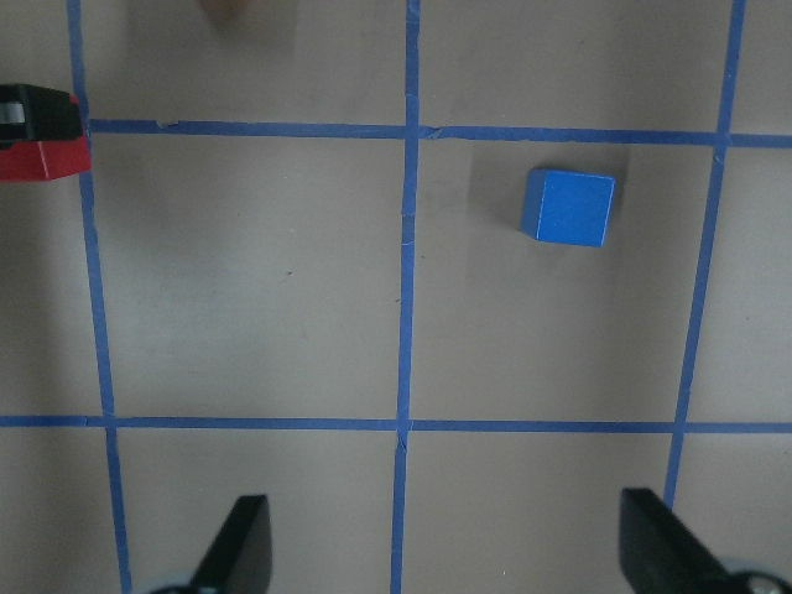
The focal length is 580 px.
<question>Give me the range from the camera to the blue block seen at column 567, row 203.</question>
<answer>401 millimetres</answer>
<question>Tell me if the blue block seen at column 567, row 203 would slide into a 40 millimetres opening without touching the sides.</question>
<answer>no</answer>
